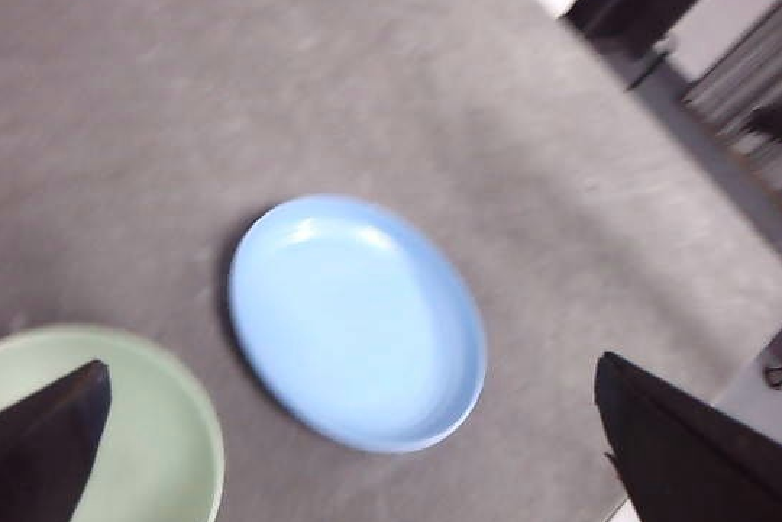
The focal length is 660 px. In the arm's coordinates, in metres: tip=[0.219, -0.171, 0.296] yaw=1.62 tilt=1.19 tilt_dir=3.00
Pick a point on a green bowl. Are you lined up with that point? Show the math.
Green bowl: pixel (129, 450)
Where the gripper would land if lowered vertically: below the picture
Gap right in the picture ≈ -0.013 m
Gap up in the picture ≈ 0.101 m
Picture right, in the arm's axes = (cos(yaw), sin(yaw)) = (cos(1.62), sin(1.62)) = (-0.049, 0.999)
Picture up, in the arm's axes = (-sin(yaw), cos(yaw)) = (-0.999, -0.049)
Move = gap right × picture right + gap up × picture up = -0.013 × (-0.049, 0.999) + 0.101 × (-0.999, -0.049) = (-0.100, -0.018) m
Goal = tip + move = (0.219, -0.171) + (-0.100, -0.018) = (0.119, -0.189) m
Distance to move = √((-0.100)² + (-0.018)²) = 0.102 m
Lined up (within 0.02 m)? 0.102 ≥ 0.02, so no
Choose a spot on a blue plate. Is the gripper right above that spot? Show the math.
Blue plate: pixel (358, 322)
Where the gripper would land if lowered vertically: below the picture
Gap right in the picture ≈ 0.123 m
Gap up in the picture ≈ 0.225 m
Picture right, in the arm's axes = (cos(yaw), sin(yaw)) = (cos(1.62), sin(1.62)) = (-0.049, 0.999)
Picture up, in the arm's axes = (-sin(yaw), cos(yaw)) = (-0.999, -0.049)
Move = gap right × picture right + gap up × picture up = 0.123 × (-0.049, 0.999) + 0.225 × (-0.999, -0.049) = (-0.231, 0.112) m
Goal = tip + move = (0.219, -0.171) + (-0.231, 0.112) = (-0.012, -0.059) m
Distance to move = √((-0.231)² + 0.112²) = 0.257 m
Lined up (within 0.02 m)? 0.257 ≥ 0.02, so no
